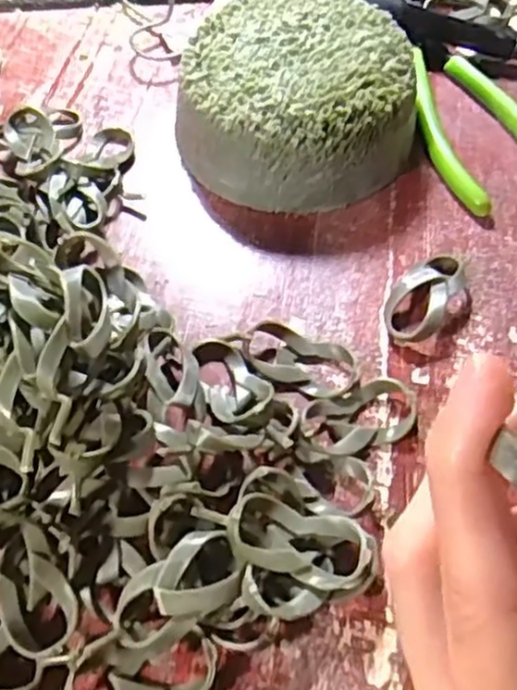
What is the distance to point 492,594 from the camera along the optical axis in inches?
5.11

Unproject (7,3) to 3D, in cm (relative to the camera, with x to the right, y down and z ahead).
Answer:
(-14.1, -19.2, 37.8)

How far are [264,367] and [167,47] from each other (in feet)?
0.631

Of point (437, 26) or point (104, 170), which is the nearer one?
point (104, 170)

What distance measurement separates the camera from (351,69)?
29.3cm

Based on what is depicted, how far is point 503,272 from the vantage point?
30.1 cm

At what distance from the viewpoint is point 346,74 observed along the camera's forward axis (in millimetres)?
292

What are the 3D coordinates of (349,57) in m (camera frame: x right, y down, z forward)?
(0.039, -0.123, 0.296)

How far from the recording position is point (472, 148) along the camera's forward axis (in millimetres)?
334

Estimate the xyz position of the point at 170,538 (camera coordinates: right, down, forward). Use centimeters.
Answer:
(-2.8, 6.0, 23.7)

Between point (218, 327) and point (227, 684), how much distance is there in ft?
0.402

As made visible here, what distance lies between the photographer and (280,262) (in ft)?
0.996

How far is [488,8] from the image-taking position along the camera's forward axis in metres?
0.369

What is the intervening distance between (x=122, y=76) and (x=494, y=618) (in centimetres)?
31.0

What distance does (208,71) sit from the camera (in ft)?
0.978

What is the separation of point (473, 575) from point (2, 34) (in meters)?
0.362

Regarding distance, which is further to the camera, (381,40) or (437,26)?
(437,26)

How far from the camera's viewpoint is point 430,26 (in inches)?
13.71

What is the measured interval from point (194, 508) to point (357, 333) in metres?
0.095

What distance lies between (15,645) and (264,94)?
0.215 metres
